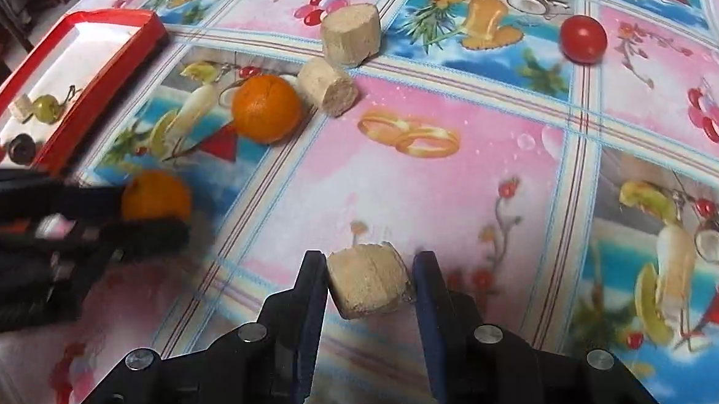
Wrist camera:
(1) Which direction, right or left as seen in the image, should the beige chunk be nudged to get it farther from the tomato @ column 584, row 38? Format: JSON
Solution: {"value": "left"}
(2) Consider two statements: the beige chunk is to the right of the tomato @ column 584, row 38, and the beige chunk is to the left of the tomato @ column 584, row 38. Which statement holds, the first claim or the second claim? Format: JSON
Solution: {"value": "the second claim"}
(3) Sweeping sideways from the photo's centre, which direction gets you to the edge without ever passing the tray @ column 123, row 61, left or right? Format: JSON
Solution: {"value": "right"}
